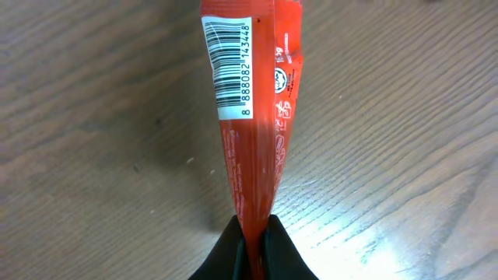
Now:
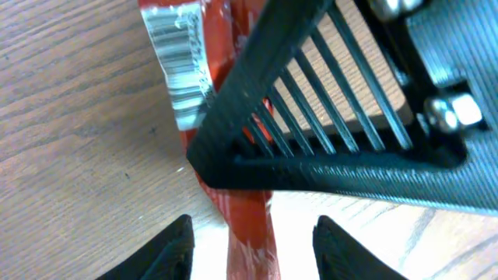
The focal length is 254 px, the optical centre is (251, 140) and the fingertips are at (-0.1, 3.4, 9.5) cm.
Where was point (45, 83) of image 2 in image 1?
[47, 78]
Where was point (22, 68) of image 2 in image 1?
[23, 64]
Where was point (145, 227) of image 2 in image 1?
[157, 222]
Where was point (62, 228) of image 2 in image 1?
[75, 225]
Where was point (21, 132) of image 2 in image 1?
[27, 130]
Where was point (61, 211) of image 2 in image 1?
[72, 208]
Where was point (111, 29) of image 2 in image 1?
[110, 15]
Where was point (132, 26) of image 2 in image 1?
[132, 11]
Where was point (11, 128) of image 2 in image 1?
[17, 127]
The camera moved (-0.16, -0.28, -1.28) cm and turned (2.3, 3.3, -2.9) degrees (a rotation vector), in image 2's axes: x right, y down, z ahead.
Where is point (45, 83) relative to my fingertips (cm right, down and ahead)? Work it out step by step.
In image 1: (47, 78)
Lens distortion: small
With the camera's turn undone = (47, 78) rotated by (-2.3, -3.3, 2.9) degrees = (27, 75)
Shift in x = 27 - 45 = -18 px
Pixels from centre = 27 - 251 = -224 px
Depth = (focal length * move right - pixels from centre * move ahead) / shift = (254 * (-0.16) - (-224) * (-1.28)) / (-18) = (-40.64 - 286.72) / (-18) = -327.36 / (-18) = 18.2 cm
Right of the camera ~ -15.0 cm
Down from the camera ~ -4.1 cm
Offset = (right, down, depth) - fingertips = (-15.0, -4.1, 18.2) - (-0.1, 3.4, 9.5) = (-14.9, -7.5, 8.7) cm
Between the fingers? no
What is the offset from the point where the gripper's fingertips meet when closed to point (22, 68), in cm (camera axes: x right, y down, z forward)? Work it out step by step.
In image 1: (23, 64)
Lens distortion: small
With the camera's turn undone = (23, 64) rotated by (-2.3, -3.3, 2.9) degrees = (2, 59)
Shift in x = 2 - 22 = -20 px
Pixels from centre = 2 - 251 = -249 px
Depth = (focal length * move right - pixels from centre * move ahead) / shift = (254 * (-0.16) - (-249) * (-1.28)) / (-20) = (-40.64 - 318.72) / (-20) = -359.36 / (-20) = 18.0 cm
Right of the camera ~ -16.5 cm
Down from the camera ~ -5.1 cm
Offset = (right, down, depth) - fingertips = (-16.5, -5.1, 18.0) - (-0.1, 3.4, 9.5) = (-16.4, -8.5, 8.5) cm
Between the fingers? no
